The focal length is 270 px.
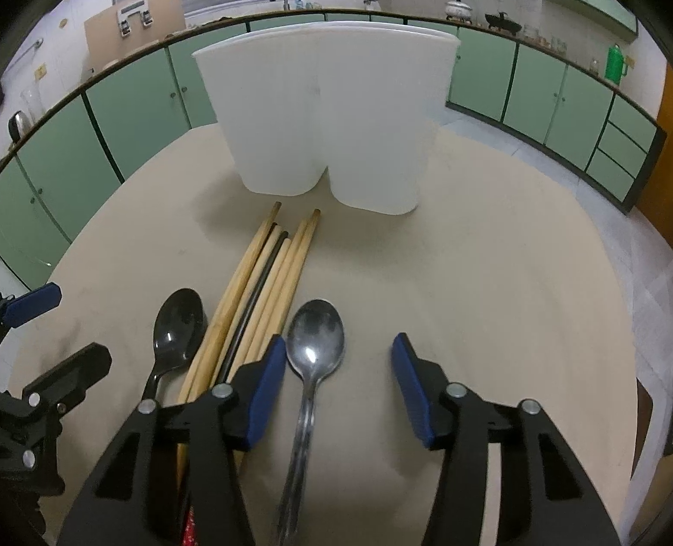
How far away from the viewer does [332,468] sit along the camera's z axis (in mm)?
91

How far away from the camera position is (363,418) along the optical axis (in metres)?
0.104

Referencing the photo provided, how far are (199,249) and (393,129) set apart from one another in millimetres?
147

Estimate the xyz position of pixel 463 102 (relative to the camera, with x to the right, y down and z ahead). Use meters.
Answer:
(0.988, -1.342, 1.564)

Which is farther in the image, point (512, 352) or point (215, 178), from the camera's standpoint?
point (215, 178)

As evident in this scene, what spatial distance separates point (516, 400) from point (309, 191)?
0.641 ft

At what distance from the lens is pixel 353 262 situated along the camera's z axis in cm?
15.5

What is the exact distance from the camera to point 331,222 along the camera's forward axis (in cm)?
17.6

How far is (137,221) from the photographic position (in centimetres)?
19.9

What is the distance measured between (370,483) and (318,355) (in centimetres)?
6.5

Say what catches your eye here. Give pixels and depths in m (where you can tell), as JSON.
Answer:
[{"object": "chair seat", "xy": [644, 407]}, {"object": "beige table", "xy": [489, 275], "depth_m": 0.144}, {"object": "black spoon", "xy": [178, 318], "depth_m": 0.126}, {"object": "silver spoon", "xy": [314, 335], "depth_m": 0.123}, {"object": "white two-compartment holder", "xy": [326, 111], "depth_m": 0.123}]

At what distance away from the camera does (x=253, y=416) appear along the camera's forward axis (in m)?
0.070

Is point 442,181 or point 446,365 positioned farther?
point 442,181

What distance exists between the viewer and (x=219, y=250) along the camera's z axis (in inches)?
6.55

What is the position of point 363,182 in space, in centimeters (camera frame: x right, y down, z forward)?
(1.7, -5.6, 15.8)

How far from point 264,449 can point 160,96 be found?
1.427 metres

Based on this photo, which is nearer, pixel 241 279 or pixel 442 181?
pixel 241 279

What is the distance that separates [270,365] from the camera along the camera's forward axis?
9.5cm
